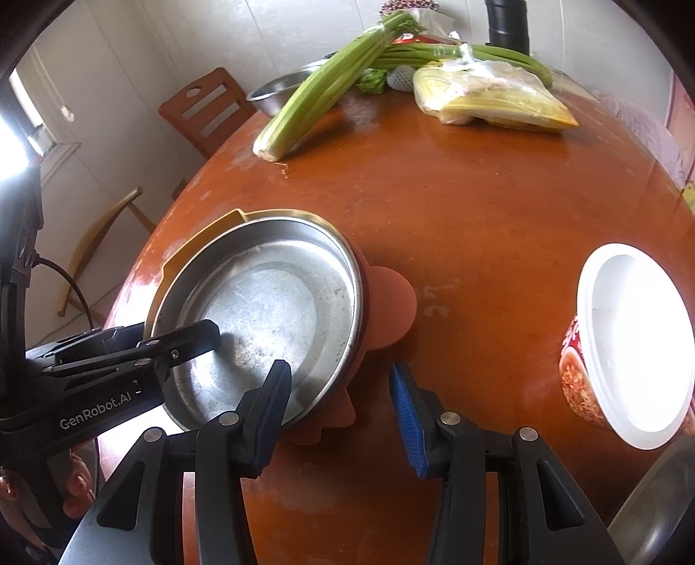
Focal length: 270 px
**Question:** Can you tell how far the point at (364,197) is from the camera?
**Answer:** Looks like 220 millimetres.

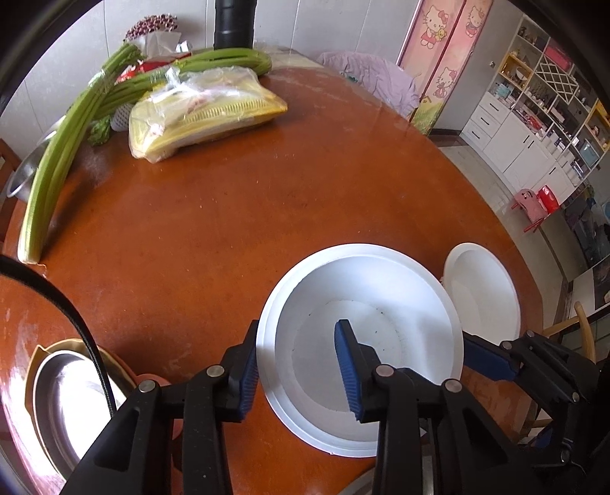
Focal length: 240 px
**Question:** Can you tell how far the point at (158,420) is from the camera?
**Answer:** Looks like 53 millimetres.

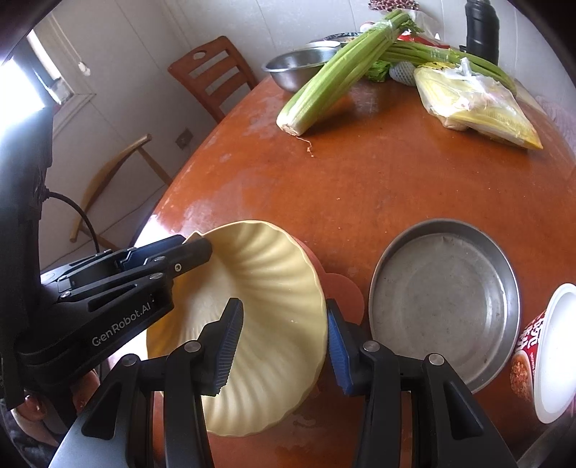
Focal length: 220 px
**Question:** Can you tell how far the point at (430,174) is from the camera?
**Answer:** Looks like 191 millimetres.

